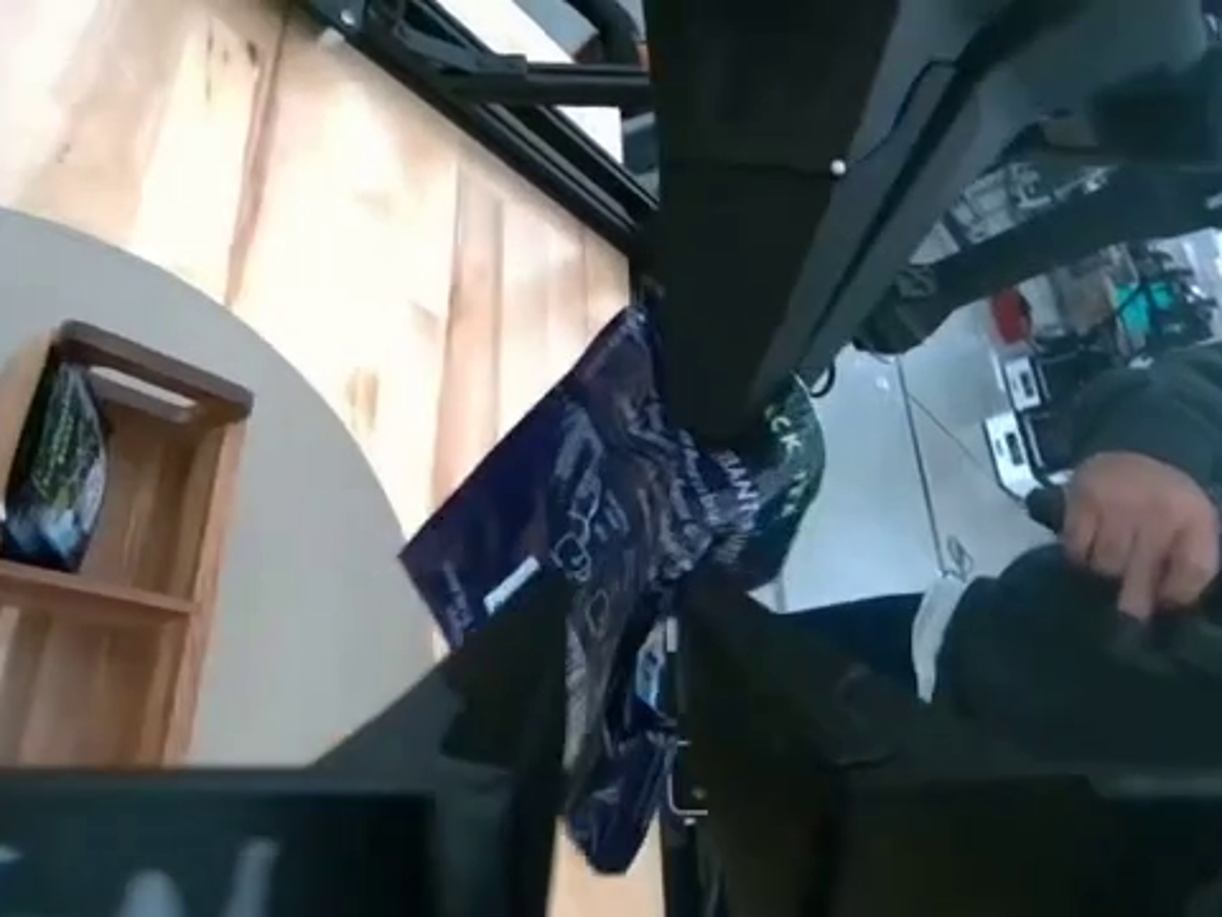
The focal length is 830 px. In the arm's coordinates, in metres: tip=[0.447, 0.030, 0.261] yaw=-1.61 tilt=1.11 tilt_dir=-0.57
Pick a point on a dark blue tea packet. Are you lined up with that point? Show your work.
Dark blue tea packet: at (584, 551)
Spot straight below the gripper: (10, 818)
Offset right in the image ≈ 0.004 m
Offset up in the image ≈ 0.014 m
Image right, in the arm's axes = (cos(yaw), sin(yaw)) = (cos(-1.61), sin(-1.61)) = (-0.039, -0.999)
Image up, in the arm's axes = (-sin(yaw), cos(yaw)) = (0.999, -0.039)
Move = offset right * image right + offset up * image up = 0.004 * (-0.039, -0.999) + 0.014 * (0.999, -0.039) = (0.014, -0.005) m
Target = tip + move = (0.447, 0.030) + (0.014, -0.005) = (0.461, 0.025) m
Length of the move = sqrt(0.014^2 + (-0.005)^2) = 0.015 m
Lined up (within 0.02 m)? 0.015 < 0.02, so yes
